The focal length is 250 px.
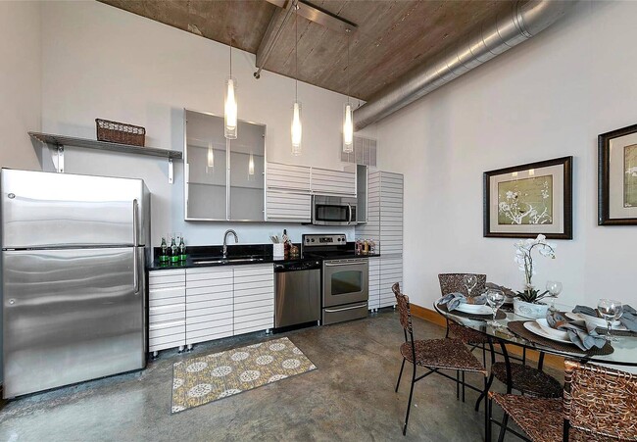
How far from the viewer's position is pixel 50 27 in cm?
263

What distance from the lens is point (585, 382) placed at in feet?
2.96

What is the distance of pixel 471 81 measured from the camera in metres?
3.14

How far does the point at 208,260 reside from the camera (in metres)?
3.19

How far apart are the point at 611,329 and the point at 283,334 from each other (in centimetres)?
285

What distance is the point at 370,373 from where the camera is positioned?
7.66 feet

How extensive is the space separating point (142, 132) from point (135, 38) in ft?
4.06

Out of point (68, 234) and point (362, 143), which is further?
point (362, 143)

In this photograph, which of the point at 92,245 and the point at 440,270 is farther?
the point at 440,270

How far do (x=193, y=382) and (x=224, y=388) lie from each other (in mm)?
306

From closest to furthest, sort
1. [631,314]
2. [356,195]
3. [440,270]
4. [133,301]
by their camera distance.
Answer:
[631,314] → [133,301] → [440,270] → [356,195]

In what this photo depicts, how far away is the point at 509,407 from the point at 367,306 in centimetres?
258

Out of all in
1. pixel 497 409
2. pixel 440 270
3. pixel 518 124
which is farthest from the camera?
pixel 440 270

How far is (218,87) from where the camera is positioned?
136 inches

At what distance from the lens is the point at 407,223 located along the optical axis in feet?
13.4

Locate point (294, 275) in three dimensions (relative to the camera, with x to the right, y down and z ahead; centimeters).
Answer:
(-31, 72, 326)

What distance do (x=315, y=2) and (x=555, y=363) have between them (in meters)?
4.29

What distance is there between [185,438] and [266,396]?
59cm

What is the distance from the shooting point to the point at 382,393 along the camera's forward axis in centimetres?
206

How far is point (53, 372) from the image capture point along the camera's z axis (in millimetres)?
2021

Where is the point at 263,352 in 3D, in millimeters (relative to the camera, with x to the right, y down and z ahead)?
(-598, 1419, 2701)

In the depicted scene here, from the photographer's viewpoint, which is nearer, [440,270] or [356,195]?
[440,270]

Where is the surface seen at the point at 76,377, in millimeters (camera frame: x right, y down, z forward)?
(-2022, 1312, 2092)
